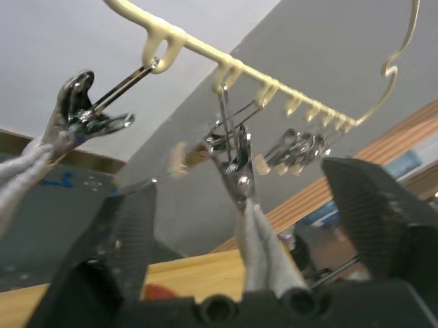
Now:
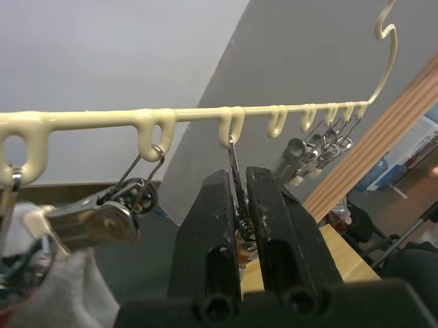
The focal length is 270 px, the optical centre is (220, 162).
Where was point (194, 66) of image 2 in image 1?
[193, 63]
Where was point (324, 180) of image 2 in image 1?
[289, 199]
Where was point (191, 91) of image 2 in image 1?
[183, 86]
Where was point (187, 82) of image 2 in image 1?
[182, 75]
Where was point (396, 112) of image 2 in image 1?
[365, 156]
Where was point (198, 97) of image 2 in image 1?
[188, 93]
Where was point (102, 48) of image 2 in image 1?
[111, 16]
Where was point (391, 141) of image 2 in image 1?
hidden
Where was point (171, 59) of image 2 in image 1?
hidden
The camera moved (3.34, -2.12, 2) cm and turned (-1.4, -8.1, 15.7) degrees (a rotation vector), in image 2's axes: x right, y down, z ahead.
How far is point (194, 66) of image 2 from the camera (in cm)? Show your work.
In image 1: (193, 63)
Lens distortion: small
Without the rotation = (193, 63) rotated by (1.4, 8.1, -15.7) degrees = (204, 62)
Parallax in x = 204 - 194 = 10 px
Pixels from centre = 204 - 220 = -16 px
Depth = (focal length * move right - pixels from centre * move ahead) / parallax = (270 * 3.34 - (-16) * 2) / 10 = (901.8 - (-32)) / 10 = 933.8 / 10 = 93.4 cm
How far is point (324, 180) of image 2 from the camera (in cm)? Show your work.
In image 1: (289, 199)
Lens distortion: small
Without the rotation = (289, 199) rotated by (1.4, 8.1, -15.7) degrees = (338, 168)
Parallax in x = 338 - 324 = 14 px
Pixels from centre = 338 - 220 = 118 px
Depth = (focal length * move right - pixels from centre * move ahead) / parallax = (270 * 3.34 - 118 * 2) / 14 = (901.8 - 236) / 14 = 665.8 / 14 = 47.6 cm
